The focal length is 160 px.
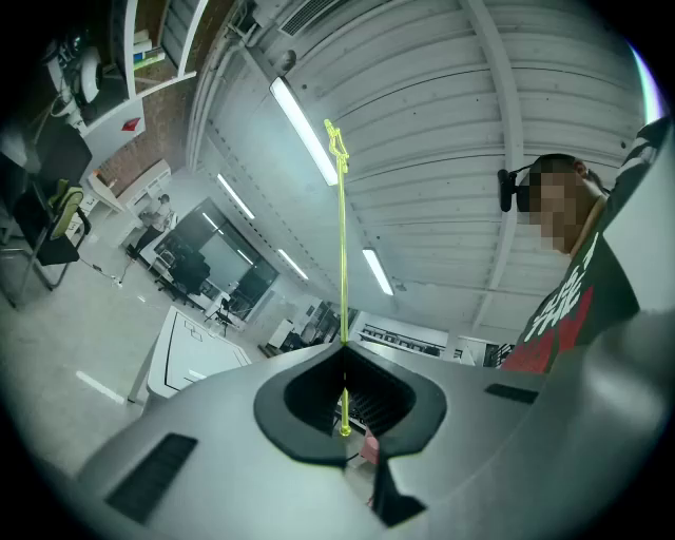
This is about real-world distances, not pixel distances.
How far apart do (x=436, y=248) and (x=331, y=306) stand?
15.933 feet

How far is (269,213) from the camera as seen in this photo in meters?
3.31

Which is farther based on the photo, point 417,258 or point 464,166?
point 417,258

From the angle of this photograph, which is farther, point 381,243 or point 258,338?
point 258,338

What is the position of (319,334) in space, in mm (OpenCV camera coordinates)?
(-784, 2570, 5712)

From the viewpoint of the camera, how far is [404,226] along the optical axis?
82.61 inches

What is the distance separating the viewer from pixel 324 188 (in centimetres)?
225.6

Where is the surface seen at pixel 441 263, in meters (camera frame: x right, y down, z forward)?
(1.575, -0.056, 2.241)

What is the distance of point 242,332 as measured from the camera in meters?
4.44

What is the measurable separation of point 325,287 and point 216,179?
186.05 inches

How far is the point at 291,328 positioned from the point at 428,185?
5.88 metres

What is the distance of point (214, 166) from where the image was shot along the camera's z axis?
2.97 metres

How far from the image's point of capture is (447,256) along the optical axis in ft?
6.86

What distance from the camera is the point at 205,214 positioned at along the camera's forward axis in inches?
151.05

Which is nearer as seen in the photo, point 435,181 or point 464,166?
point 464,166

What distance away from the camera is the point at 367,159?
1617 millimetres

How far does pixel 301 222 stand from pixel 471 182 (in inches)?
116.68
